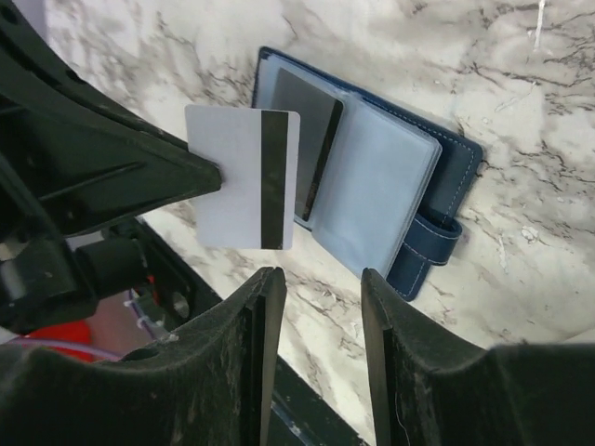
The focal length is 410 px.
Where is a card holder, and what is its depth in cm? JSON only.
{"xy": [402, 163], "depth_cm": 20.5}
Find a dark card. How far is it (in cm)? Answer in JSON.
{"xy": [300, 98], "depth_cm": 24.2}
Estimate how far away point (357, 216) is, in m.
0.23
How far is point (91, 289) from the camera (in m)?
0.40
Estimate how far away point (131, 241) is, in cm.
44.8
